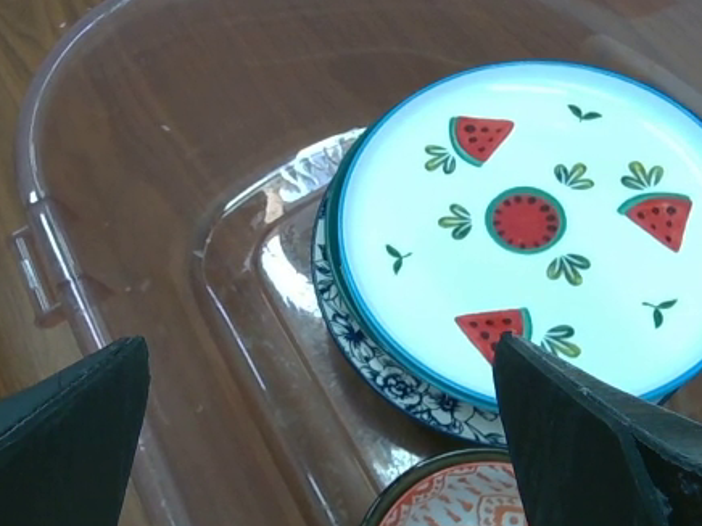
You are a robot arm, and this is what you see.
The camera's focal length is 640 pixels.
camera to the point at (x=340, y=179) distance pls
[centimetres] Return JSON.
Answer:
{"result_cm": 35.4}
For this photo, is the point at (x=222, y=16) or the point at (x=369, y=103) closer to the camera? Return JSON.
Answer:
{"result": "point at (x=222, y=16)"}
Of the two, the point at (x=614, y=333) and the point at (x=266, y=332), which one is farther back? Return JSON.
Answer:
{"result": "point at (x=266, y=332)"}
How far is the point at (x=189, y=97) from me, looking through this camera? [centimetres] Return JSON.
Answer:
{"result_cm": 36.9}
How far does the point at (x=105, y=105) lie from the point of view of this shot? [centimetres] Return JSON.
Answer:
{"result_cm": 31.7}
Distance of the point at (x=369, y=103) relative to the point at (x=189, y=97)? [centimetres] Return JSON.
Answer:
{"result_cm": 14.1}
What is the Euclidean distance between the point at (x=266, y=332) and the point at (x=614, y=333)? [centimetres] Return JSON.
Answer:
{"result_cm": 20.1}
